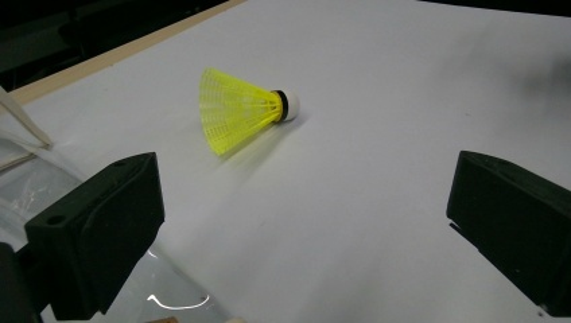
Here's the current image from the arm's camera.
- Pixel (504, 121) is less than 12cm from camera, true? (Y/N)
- N.
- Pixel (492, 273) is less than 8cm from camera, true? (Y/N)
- N.
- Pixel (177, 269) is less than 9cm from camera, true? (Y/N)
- N.
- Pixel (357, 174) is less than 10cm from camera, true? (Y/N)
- N.
